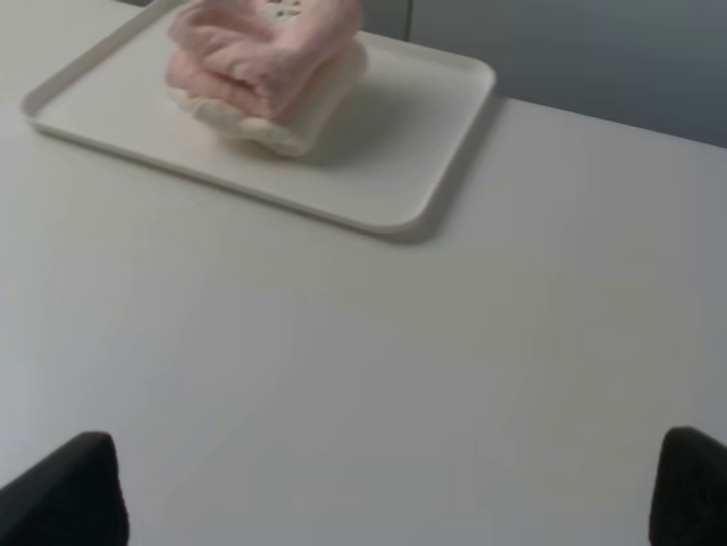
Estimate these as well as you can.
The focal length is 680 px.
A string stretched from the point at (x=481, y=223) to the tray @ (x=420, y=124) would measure 0.126 meters.
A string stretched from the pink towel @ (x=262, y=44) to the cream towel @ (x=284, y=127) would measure 0.059 meters.
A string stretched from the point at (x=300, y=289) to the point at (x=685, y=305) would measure 0.256 meters.
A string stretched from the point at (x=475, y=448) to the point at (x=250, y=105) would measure 0.282 meters.
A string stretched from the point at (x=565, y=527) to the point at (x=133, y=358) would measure 0.257 meters.
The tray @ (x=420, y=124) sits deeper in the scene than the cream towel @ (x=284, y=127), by 0.079 meters.
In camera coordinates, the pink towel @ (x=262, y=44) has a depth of 0.491 meters.
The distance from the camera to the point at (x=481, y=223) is 0.501 meters.
